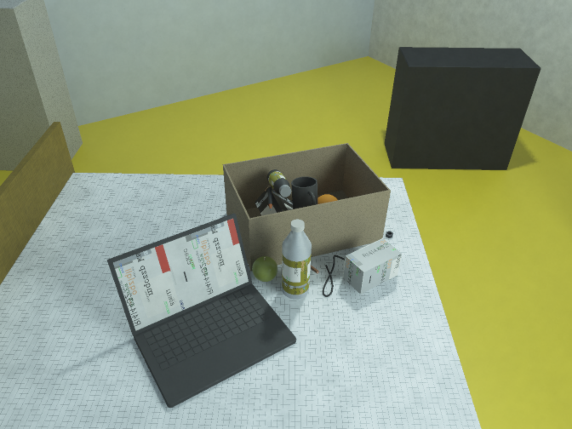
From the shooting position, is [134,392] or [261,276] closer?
[134,392]

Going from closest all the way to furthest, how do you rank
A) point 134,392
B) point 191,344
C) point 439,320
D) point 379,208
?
point 134,392 → point 191,344 → point 439,320 → point 379,208

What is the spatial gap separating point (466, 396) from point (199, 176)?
102.3 centimetres

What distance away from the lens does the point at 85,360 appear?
1.053 m

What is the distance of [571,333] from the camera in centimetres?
215.0

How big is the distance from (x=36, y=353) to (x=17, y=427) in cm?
17.1

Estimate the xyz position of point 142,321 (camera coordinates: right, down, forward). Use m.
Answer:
(-0.319, 0.238, 1.096)

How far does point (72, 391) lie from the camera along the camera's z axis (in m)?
0.994

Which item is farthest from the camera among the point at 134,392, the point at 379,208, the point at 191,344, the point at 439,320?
the point at 379,208

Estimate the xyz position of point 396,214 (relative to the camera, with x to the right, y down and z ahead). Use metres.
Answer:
(0.328, -0.001, 1.477)

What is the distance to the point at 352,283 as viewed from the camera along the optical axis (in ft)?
4.032

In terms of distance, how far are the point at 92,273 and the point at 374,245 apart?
28.52 inches

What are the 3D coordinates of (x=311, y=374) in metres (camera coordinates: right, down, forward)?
(0.054, 0.334, 1.036)

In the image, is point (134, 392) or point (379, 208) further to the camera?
point (379, 208)

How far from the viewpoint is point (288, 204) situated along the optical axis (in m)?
1.385

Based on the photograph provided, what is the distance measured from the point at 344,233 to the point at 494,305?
129.9 centimetres

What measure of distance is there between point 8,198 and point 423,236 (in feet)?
6.613

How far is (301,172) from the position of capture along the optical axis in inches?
57.88

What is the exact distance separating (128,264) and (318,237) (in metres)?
0.485

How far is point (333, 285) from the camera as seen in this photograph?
1234mm

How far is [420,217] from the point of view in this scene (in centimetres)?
278.2

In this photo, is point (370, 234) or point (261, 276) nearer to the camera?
point (261, 276)

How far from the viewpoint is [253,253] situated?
1241 millimetres
